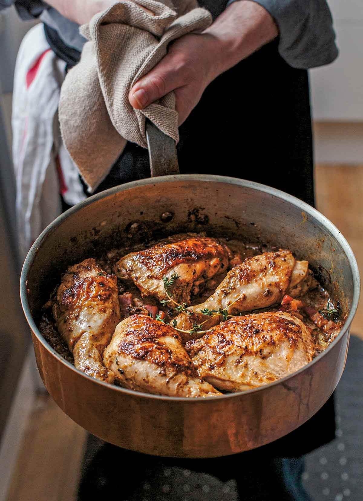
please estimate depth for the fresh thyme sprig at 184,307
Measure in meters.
approx. 0.614 m
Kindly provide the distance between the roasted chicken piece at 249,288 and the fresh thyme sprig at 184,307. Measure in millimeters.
approx. 56 mm
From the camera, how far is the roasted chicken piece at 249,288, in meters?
approx. 0.625 m
